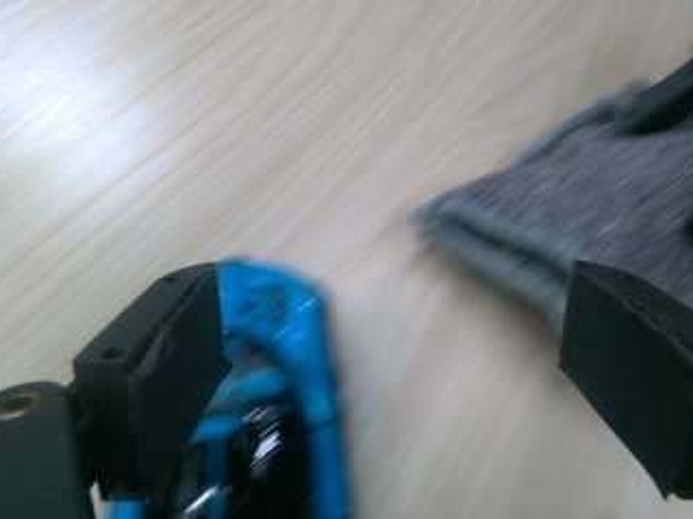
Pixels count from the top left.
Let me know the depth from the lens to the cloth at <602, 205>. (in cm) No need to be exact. 17 cm
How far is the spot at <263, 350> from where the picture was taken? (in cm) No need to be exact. 14 cm
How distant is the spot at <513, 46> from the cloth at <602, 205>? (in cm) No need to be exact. 13 cm
